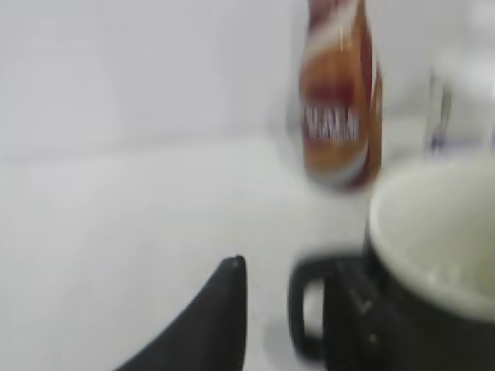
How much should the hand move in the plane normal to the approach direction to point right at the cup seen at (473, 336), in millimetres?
Right: 56 mm, down: 21 mm
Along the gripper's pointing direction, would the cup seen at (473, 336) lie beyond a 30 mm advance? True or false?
False
